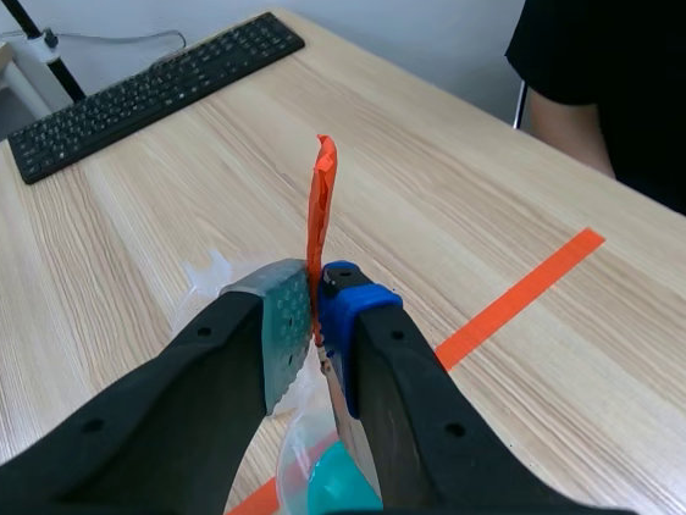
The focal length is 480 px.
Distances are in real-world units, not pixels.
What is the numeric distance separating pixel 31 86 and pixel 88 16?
8.92 inches

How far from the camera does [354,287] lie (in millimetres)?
111

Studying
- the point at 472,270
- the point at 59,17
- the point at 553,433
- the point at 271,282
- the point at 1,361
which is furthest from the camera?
the point at 59,17

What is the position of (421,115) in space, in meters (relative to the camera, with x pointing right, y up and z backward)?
(0.092, 0.165, -0.555)

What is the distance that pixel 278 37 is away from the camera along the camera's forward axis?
712 millimetres

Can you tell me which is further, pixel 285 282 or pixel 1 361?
pixel 1 361

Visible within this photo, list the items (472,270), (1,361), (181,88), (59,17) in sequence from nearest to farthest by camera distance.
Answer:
(472,270) → (1,361) → (181,88) → (59,17)

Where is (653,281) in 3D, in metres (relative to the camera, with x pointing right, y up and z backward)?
(0.247, -0.019, -0.366)

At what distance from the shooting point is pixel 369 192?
493 millimetres

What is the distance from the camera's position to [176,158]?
599 millimetres

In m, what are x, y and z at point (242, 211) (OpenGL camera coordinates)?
(-0.107, 0.048, -0.514)

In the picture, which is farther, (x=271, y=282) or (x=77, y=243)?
(x=77, y=243)

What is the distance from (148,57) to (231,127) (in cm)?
43.3

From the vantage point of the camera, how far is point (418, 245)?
1.434ft

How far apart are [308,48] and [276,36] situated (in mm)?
55

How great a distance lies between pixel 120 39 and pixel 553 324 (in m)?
0.905

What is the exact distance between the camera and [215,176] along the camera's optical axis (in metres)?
0.562

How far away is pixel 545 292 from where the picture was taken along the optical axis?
1.248ft

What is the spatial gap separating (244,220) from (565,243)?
313 mm

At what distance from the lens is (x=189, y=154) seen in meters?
0.598

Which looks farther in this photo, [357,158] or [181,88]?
[181,88]

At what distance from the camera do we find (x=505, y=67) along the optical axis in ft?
2.716

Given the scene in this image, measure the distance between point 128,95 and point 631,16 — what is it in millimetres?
624
